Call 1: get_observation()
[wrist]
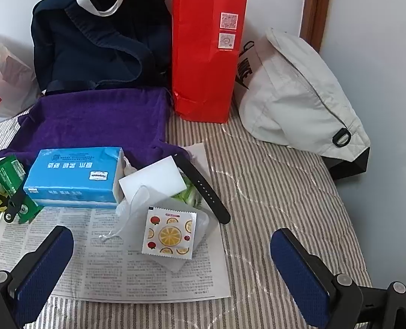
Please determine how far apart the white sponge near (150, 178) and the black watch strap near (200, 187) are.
About 0.081 metres apart.

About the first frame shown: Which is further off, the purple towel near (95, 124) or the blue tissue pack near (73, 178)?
The purple towel is further away.

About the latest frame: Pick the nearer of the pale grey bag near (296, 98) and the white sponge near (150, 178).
The white sponge, it seems.

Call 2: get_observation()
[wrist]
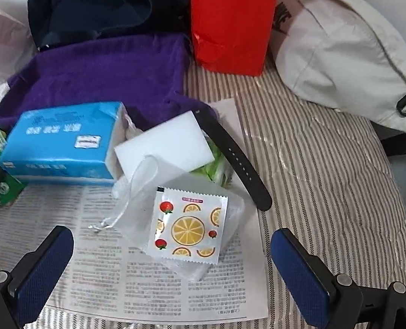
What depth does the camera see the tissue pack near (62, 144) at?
Close to 0.208 metres.

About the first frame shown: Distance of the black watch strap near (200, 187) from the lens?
0.343 metres from the camera.

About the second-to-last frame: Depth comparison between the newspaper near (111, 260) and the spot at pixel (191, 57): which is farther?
The more distant is the spot at pixel (191, 57).

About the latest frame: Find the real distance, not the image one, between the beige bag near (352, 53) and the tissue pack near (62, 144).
The distance is about 0.357 metres.

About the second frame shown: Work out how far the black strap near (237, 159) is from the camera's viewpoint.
Roughly 0.243 metres.

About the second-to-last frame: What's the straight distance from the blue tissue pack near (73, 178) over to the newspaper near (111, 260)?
Straight line: 0.128 metres.

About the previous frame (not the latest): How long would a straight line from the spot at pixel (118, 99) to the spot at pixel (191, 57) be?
Roughly 0.215 metres.

